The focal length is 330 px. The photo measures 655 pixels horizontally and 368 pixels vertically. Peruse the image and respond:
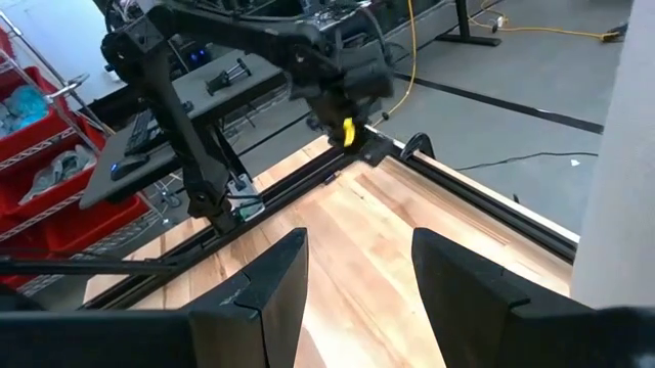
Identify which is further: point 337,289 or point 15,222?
point 15,222

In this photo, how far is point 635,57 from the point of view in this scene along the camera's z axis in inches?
4.61

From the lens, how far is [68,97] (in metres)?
2.23

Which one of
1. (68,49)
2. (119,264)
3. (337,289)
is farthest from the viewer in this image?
(68,49)

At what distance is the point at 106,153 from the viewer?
1264 mm

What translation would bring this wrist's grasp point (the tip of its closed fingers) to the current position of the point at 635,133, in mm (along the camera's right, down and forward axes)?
(105, -38, 17)

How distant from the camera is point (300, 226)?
0.65m

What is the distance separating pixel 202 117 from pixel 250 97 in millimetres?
158

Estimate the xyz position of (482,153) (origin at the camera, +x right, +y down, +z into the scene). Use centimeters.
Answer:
(85.8, -17.7, 192.3)

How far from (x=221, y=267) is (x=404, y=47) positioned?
3.42m

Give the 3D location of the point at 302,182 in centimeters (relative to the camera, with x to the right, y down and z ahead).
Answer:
(-7.2, -0.4, 73.8)

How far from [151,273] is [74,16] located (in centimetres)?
266.8

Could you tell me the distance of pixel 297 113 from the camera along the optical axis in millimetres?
3220

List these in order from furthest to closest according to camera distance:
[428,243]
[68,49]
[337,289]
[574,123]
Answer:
[68,49], [574,123], [337,289], [428,243]

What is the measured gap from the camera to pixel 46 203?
1969 mm

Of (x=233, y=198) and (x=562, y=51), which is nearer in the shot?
(x=233, y=198)

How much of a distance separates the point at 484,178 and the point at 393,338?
155.6cm

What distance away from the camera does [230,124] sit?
3533 mm

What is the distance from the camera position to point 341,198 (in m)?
0.67

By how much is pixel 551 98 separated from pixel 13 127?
3172mm

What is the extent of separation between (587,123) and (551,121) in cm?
17.6

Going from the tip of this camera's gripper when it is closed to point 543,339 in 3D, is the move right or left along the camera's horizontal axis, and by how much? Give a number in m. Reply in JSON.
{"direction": "right", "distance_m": 0.021}

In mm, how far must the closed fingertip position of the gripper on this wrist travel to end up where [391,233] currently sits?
457

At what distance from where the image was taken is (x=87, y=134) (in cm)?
204.4

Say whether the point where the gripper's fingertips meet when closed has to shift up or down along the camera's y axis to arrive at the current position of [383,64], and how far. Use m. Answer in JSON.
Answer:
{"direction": "up", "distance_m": 0.183}

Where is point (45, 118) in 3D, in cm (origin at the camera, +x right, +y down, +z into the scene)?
(-159.1, -36.4, 180.5)

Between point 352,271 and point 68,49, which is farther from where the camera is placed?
point 68,49
